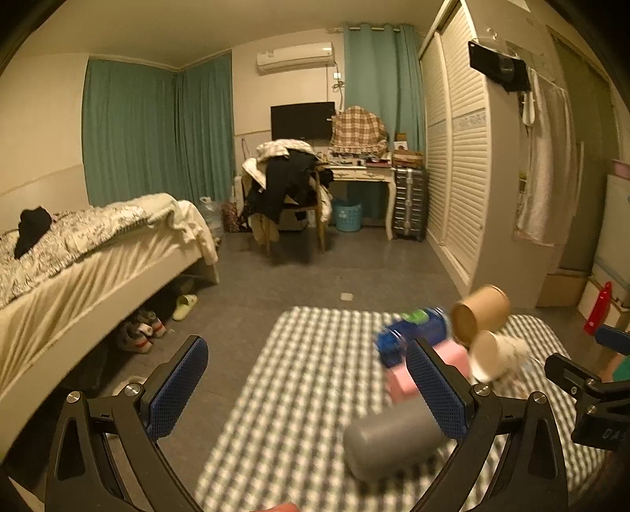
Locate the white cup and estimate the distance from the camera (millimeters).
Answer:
(496, 357), 236 millimeters

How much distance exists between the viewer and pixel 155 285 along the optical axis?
108.4cm

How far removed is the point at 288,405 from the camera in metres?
0.271

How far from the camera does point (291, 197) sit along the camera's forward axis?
1583 millimetres

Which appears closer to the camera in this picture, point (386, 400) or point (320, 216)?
point (386, 400)

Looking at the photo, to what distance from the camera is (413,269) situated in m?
1.734

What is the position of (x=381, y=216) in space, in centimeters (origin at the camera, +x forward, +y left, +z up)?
(257.6, -85.3, 58.1)

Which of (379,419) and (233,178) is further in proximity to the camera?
(233,178)

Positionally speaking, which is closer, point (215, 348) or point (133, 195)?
point (215, 348)

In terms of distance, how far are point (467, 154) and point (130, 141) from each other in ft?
11.159

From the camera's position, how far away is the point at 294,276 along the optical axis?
5.669ft

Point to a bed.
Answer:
(79, 256)

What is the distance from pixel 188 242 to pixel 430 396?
1.450m

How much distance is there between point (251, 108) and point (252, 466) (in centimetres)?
327.7

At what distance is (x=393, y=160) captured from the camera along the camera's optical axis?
2.098 meters

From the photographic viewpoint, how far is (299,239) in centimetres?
242.1

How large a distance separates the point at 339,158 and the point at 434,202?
106.5 centimetres

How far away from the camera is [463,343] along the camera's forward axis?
0.339 metres

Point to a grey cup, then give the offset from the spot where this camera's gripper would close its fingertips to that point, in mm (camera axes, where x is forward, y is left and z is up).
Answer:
[390, 437], offset (35, -75, -113)

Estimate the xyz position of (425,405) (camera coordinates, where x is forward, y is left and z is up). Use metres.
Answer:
(0.187, -0.117, -0.133)
